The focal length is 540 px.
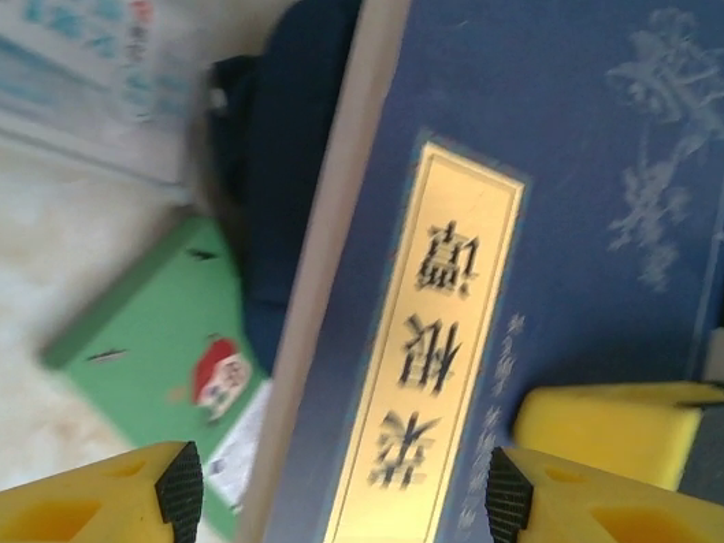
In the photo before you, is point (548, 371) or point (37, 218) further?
point (37, 218)

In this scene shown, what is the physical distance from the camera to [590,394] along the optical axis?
0.136 m

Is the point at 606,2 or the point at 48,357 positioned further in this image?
the point at 48,357

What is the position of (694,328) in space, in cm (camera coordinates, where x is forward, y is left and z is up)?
(16.6, -10.1, -1.7)

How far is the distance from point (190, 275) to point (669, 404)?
183 mm

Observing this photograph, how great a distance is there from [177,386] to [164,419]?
0.047 feet

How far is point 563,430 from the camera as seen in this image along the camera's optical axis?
0.435 feet

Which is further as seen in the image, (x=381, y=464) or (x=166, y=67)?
(x=166, y=67)

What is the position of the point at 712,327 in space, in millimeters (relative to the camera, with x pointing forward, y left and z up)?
(170, -109, -17)

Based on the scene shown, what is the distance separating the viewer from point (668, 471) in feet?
0.404

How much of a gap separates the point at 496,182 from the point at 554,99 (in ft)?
0.092

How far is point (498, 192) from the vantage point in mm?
132

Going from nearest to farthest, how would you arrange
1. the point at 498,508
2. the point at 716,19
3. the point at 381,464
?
the point at 498,508
the point at 381,464
the point at 716,19

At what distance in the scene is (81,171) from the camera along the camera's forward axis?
20.7cm

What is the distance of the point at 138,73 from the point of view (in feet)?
0.735

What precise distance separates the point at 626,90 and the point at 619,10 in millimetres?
21

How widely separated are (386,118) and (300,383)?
2.37 inches

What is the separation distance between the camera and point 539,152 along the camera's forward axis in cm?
13.6

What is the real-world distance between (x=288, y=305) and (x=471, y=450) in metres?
0.132

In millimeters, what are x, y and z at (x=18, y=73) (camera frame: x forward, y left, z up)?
(185, 122, 71)

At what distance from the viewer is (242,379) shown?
10.39 inches

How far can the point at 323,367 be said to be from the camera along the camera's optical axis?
0.115 m

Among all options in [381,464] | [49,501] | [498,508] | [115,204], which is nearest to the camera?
[49,501]
